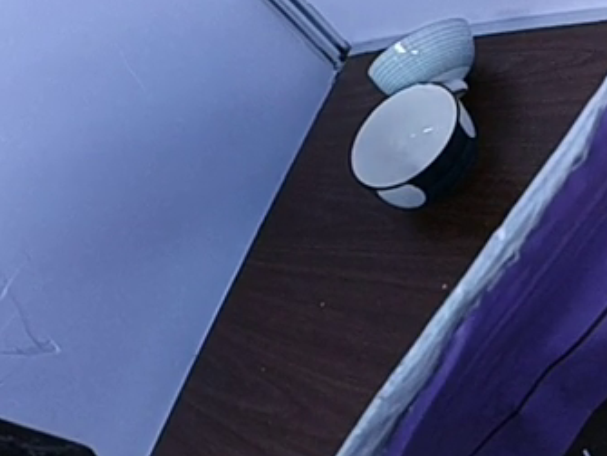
The z-distance from the camera to the surface at 227,209 is 735 mm.
The surface at 298,351 and the surface at 138,151 differ in depth, and the closer of them is the surface at 298,351.
In this image, the depth of the surface at 212,199 is roughly 721 mm.
Measured from the camera, the surface at 459,263 is 491 mm away.
The surface at 508,47 appears at a camera distance of 586 mm.
As far as I can tell, the surface at 46,368 is 609 mm from the camera.
Taking depth into account, the surface at 508,47 and the surface at 212,199 are 374 mm apart.
The Euclidean distance from the surface at 46,368 to the surface at 459,263 measures 437 mm.
